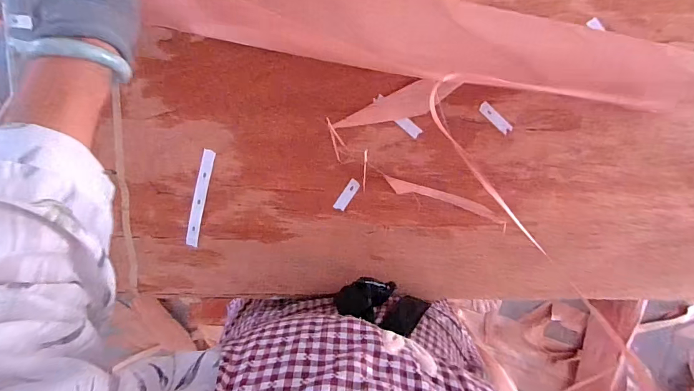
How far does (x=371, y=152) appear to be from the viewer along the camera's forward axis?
44.5 cm

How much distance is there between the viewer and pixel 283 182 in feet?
1.470

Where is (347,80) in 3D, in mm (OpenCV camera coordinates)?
(1, -133, 425)

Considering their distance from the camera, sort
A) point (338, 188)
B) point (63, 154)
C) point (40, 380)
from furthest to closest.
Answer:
point (338, 188) → point (63, 154) → point (40, 380)

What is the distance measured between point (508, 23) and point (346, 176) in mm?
255

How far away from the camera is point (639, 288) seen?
488 millimetres

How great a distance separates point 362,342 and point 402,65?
1.010 ft

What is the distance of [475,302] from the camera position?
136.8cm

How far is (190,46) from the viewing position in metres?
0.413

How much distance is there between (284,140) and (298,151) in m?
0.020

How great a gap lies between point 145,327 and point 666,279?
1351mm

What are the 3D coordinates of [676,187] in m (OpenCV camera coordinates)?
(0.427, -0.010, 0.474)

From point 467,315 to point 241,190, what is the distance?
1178 mm

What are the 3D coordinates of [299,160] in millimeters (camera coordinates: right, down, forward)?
(-57, -43, 445)

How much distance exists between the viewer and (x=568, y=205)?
1.516ft

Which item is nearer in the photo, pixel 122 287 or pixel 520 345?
pixel 122 287

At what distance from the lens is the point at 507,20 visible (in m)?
0.417

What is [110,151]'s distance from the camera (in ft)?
1.372

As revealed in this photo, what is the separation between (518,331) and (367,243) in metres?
1.224

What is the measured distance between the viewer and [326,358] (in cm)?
25.6

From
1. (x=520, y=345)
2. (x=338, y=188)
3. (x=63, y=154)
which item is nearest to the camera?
(x=63, y=154)

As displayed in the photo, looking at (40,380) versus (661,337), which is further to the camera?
(661,337)
